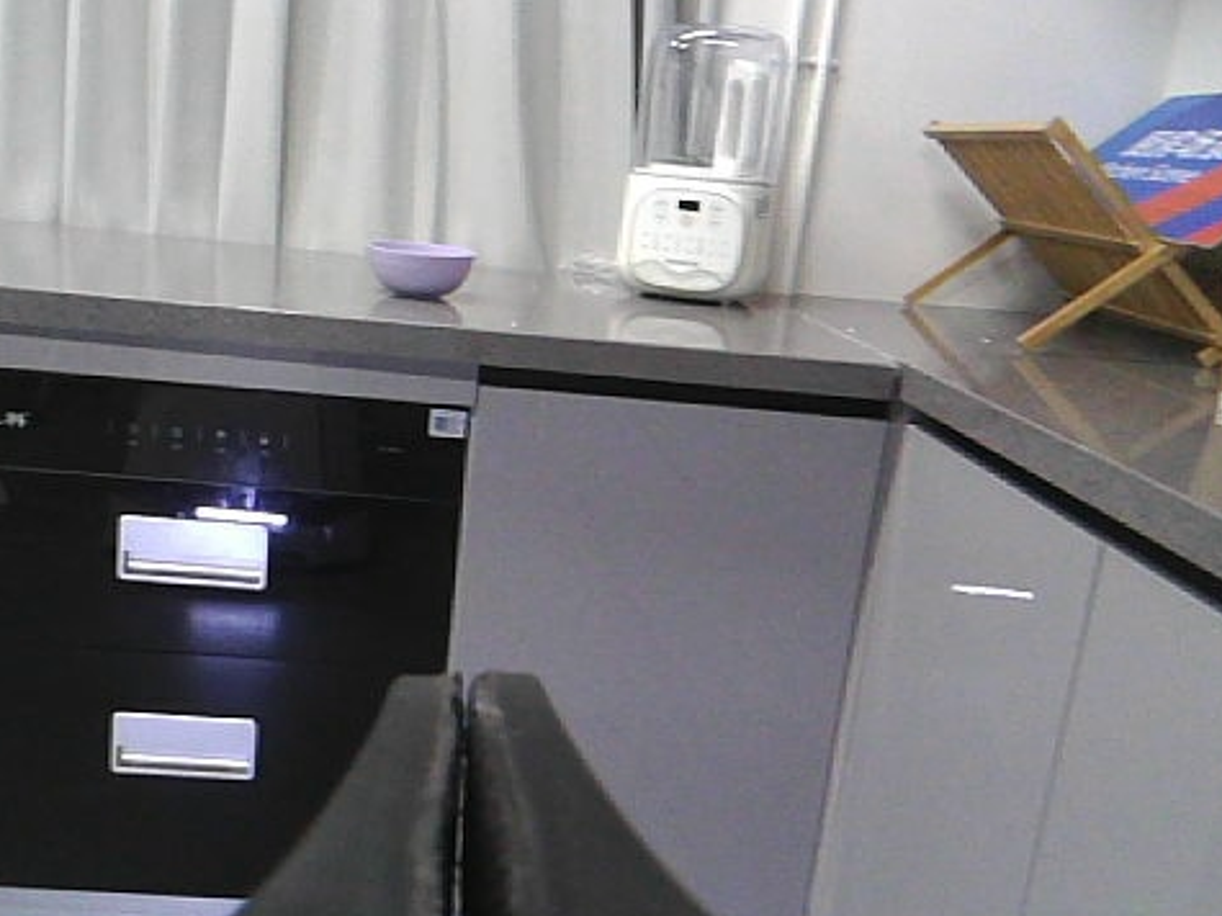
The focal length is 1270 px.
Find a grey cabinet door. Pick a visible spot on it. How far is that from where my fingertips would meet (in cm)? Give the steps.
Where the fingertips would meet: pixel (469, 768), depth ≈ 12.0 cm
Grey cabinet door: pixel (677, 649), depth ≈ 149.1 cm
Forward = object depth - fingertip depth = 149.1 - 12.0 = 137.1 cm
Right of the fingertips ≈ 24.4 cm
Down from the fingertips ≈ 20.3 cm
Distance = √(forward² + right² + down²) = √(137.1² + 24.4² + 20.3²) = 140.7 cm
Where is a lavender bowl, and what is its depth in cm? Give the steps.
Pixel: (423, 266)
Edges: (372, 266), (467, 275)
Apparent size = √((467 - 372)² + (275 - 266)²) = 95 px
Real size ≈ 11.4 cm
Depth = focal length · real size / apparent size = 1270 · 11.4 / 95 = 152.4 cm
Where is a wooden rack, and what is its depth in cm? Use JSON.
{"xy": [1063, 212], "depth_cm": 165.9}
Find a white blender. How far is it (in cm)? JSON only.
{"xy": [703, 194], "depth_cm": 170.3}
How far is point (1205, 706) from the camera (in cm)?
86.3
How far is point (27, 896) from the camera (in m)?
1.54
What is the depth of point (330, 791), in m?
1.52
